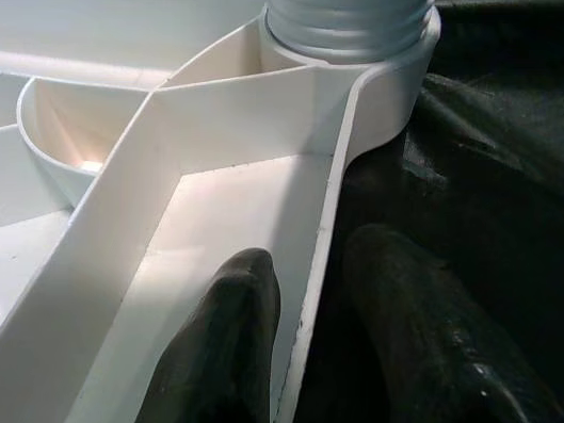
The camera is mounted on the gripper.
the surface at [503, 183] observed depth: 0.154 metres
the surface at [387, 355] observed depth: 0.070 metres
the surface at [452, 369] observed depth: 0.058 metres
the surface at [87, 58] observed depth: 0.215 metres
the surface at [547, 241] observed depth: 0.136 metres
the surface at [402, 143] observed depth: 0.170 metres
